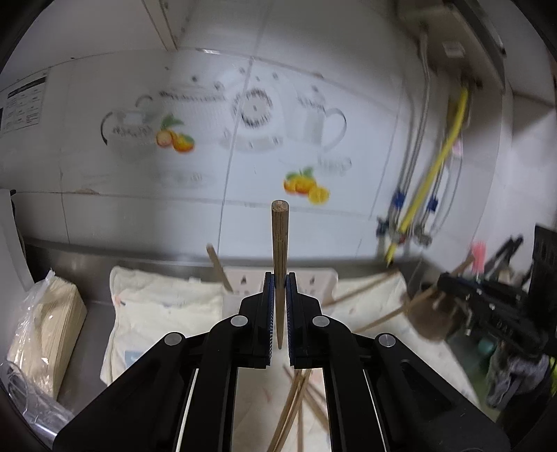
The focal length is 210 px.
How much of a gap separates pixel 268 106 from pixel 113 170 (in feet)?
0.906

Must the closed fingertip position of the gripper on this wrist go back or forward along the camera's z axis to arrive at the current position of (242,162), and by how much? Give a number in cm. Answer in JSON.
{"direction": "forward", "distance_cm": 20.4}

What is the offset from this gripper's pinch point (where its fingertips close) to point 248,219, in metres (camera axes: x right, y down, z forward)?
(-0.057, -0.045, 0.250)

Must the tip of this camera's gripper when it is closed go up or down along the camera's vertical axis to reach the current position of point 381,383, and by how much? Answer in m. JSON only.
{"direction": "down", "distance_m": 0.018}

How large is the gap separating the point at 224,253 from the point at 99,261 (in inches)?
9.87

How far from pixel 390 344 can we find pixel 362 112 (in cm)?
41.6

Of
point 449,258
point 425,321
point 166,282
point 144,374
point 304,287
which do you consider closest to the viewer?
point 144,374

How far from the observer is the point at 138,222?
31.4 centimetres

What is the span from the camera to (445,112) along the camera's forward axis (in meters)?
0.420

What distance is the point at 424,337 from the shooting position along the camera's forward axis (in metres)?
0.396

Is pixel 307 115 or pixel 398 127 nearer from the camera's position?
pixel 307 115

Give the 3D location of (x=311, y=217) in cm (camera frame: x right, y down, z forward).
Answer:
(6.1, -1.4, 42.2)

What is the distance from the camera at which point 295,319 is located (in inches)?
3.27

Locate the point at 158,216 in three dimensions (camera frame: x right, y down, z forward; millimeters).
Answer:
(-208, -15, 323)

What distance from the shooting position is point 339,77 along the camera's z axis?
31.4cm

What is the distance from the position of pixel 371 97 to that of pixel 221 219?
380 millimetres

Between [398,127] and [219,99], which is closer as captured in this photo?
[219,99]

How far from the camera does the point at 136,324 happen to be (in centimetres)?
28.7

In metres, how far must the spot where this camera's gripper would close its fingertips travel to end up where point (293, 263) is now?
0.329

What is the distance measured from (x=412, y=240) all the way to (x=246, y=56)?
0.645 m

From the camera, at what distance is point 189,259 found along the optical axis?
1.182 ft

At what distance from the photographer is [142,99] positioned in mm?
234

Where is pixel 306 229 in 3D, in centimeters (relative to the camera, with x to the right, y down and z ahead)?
(5.3, 1.0, 43.1)

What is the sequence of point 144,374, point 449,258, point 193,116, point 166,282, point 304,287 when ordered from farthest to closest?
point 449,258
point 304,287
point 166,282
point 193,116
point 144,374

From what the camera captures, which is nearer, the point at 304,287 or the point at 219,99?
the point at 219,99

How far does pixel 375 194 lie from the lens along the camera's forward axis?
451 mm

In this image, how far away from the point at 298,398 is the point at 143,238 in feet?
1.234
